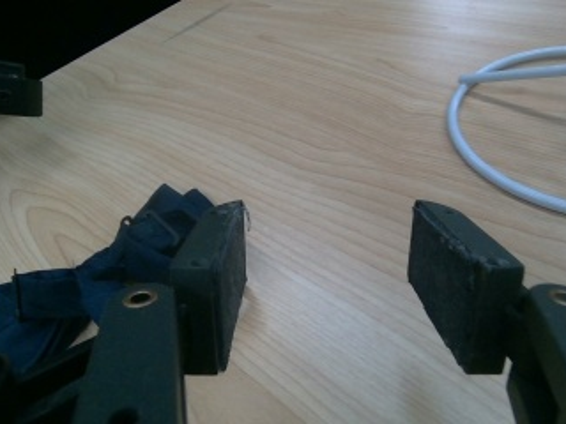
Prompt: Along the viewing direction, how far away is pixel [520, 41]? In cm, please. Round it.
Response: 25 cm

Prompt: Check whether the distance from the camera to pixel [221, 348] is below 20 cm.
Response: yes

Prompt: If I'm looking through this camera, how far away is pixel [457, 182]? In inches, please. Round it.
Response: 7 in

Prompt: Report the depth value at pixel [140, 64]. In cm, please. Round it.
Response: 35 cm

